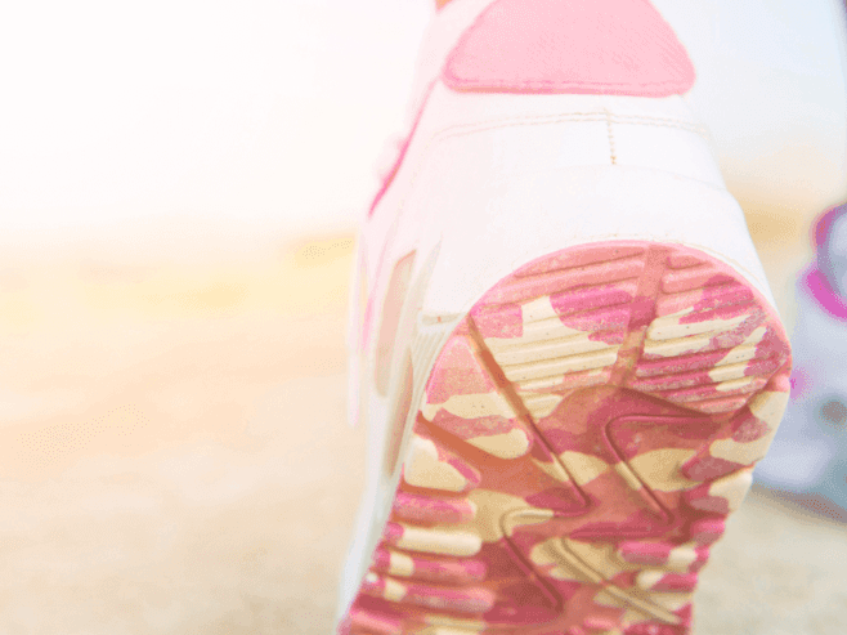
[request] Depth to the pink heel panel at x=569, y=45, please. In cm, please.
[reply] 28.2 centimetres
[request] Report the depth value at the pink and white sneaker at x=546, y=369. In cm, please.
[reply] 25.4 centimetres
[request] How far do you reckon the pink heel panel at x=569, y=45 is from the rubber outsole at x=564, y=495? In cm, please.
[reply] 10.5 centimetres
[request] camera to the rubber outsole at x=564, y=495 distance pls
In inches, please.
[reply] 10.4 inches
